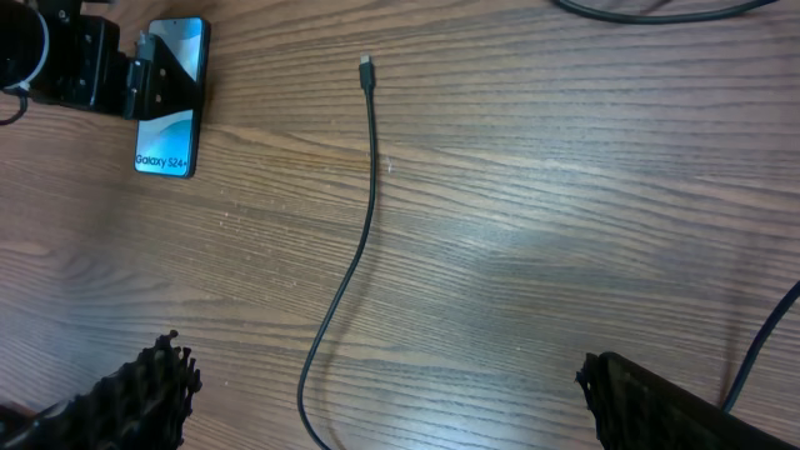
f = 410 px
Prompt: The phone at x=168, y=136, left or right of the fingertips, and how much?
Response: left: 9 inches

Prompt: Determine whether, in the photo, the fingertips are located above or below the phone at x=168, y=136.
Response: below

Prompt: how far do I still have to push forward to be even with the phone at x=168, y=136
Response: about 13 inches

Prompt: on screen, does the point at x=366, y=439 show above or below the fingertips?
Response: below

